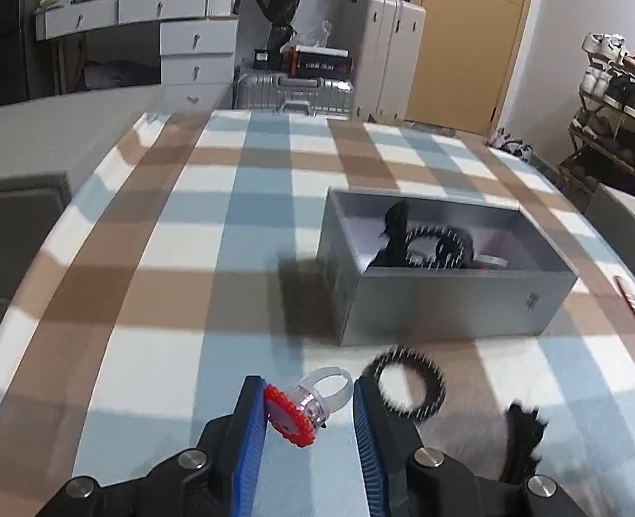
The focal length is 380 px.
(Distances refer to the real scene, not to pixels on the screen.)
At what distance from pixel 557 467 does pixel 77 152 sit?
1.643 feet

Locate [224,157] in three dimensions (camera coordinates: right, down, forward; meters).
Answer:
(-0.114, -0.128, 0.449)

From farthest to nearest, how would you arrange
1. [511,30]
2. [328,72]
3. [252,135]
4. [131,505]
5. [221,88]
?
[511,30] → [221,88] → [328,72] → [252,135] → [131,505]

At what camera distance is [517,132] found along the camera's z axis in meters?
2.22

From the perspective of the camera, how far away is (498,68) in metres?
2.09

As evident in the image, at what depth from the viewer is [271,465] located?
16.9 cm

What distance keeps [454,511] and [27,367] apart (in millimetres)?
248

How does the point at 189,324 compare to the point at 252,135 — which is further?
the point at 252,135

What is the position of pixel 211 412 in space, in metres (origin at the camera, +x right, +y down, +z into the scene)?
(-0.058, 0.083, 0.187)

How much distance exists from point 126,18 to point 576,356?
1.80 metres

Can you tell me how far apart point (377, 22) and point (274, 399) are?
5.662 feet

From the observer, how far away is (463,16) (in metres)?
1.85

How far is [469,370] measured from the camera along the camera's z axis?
23.4cm

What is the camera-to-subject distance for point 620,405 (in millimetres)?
218

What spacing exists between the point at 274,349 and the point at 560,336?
243 millimetres

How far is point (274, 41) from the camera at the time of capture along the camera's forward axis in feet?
5.64

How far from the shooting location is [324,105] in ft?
4.74

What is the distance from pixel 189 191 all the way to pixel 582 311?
1.377ft

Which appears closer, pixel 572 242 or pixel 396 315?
pixel 396 315

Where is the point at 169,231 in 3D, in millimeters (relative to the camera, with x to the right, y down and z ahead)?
(-129, -26, 313)

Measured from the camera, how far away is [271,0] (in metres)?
1.51

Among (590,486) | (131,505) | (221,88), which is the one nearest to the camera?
(131,505)
